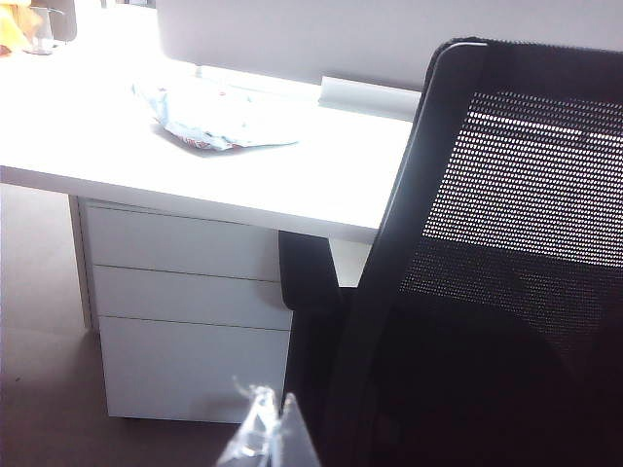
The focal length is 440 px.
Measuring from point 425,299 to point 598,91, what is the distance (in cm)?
24.5

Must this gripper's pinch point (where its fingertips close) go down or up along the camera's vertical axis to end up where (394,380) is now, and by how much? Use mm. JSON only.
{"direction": "down", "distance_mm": 141}

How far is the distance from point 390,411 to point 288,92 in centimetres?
79.3

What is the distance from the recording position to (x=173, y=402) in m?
0.989

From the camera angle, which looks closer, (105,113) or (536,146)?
(536,146)

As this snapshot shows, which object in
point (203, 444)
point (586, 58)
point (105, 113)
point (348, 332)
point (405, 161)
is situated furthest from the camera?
point (203, 444)

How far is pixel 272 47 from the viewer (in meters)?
1.074

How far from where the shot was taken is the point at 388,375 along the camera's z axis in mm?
537

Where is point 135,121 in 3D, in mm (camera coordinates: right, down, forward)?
(-302, -187, 730)

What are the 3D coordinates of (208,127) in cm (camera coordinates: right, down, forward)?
(-16.0, -15.4, 63.8)

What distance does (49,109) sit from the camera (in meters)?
0.716

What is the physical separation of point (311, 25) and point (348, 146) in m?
0.420

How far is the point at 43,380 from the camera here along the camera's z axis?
3.483ft

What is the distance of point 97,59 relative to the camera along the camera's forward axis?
106.9 centimetres

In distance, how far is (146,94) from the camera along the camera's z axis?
68.9 cm

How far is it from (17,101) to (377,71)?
754 mm

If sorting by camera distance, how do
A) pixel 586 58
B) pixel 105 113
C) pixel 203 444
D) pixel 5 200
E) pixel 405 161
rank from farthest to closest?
1. pixel 5 200
2. pixel 203 444
3. pixel 105 113
4. pixel 405 161
5. pixel 586 58

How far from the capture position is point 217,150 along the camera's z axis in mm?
654

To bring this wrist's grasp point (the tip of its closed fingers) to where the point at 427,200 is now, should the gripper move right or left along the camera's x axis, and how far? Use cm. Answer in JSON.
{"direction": "right", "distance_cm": 10.5}

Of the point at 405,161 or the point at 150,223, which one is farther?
the point at 150,223

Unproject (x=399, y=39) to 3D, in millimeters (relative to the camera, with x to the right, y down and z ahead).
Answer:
(187, -459, 1043)

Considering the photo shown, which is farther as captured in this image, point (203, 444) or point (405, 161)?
point (203, 444)

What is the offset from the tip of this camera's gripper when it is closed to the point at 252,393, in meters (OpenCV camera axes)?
(-0.140, 0.316, 0.890)

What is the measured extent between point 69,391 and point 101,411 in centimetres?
10.2

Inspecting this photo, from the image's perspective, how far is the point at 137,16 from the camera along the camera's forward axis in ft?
3.514

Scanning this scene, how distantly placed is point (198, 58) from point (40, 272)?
848 millimetres

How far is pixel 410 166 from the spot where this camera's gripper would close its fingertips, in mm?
306
